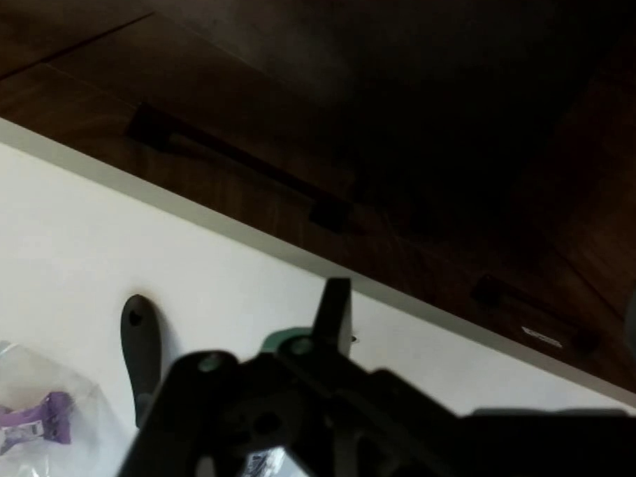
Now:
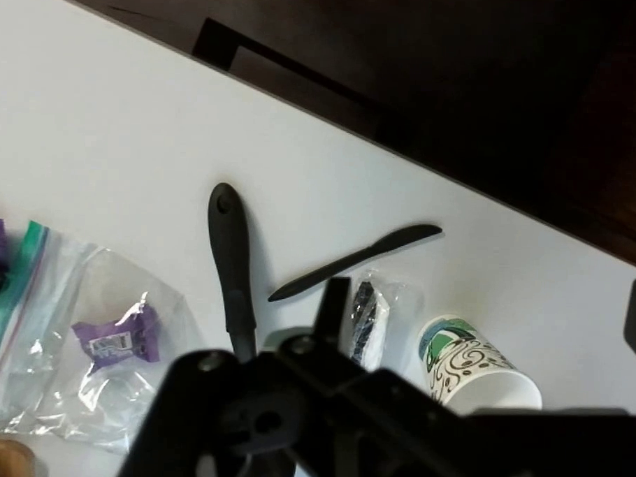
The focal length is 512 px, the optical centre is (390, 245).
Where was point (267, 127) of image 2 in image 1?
[184, 248]
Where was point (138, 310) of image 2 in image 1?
[52, 397]
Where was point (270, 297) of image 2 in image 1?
hidden
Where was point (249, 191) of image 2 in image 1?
[164, 300]
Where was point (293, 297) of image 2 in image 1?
hidden
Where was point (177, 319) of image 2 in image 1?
[92, 404]
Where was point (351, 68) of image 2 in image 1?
[329, 65]
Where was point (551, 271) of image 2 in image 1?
[464, 372]
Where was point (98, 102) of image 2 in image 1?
[9, 222]
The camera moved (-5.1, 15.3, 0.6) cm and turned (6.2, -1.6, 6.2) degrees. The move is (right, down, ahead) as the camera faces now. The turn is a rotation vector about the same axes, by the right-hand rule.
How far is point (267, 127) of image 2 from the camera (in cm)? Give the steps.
Same point in image 1: (184, 248)
Lens distortion: small
Without the rotation = (184, 248) rotated by (-6.2, 1.6, -6.2) degrees = (203, 325)
Parallax in y = 325 − 127 = 198 px
Pixels from centre = 325 − 245 = 80 px
Depth = (focal length × move down − pixels from centre × move ahead) / parallax = (512 × 15.3 − 80 × 0.6) / 198 = (7833.6 − 48) / 198 = 7785.6 / 198 = 39.3 cm
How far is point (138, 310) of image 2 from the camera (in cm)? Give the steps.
Same point in image 1: (52, 397)
Lens distortion: small
Without the rotation = (52, 397) rotated by (-6.2, 1.6, -6.2) degrees = (80, 493)
Parallax in y = 493 − 310 = 183 px
Pixels from centre = 493 − 245 = 248 px
Depth = (focal length × move down − pixels from centre × move ahead) / parallax = (512 × 15.3 − 248 × 0.6) / 183 = (7833.6 − 148.8) / 183 = 7684.8 / 183 = 42.0 cm
